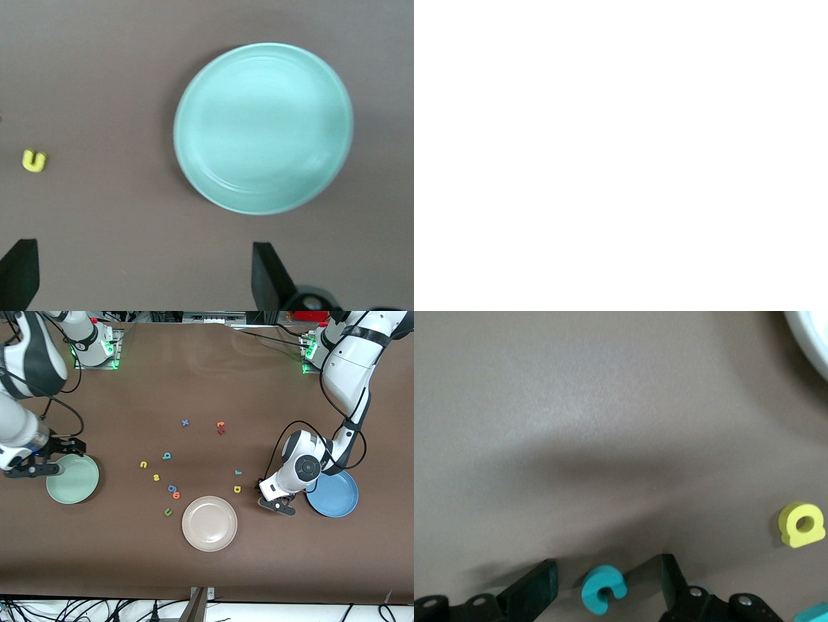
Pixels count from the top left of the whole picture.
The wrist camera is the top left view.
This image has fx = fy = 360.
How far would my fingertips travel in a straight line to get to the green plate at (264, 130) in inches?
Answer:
About 11.4 inches
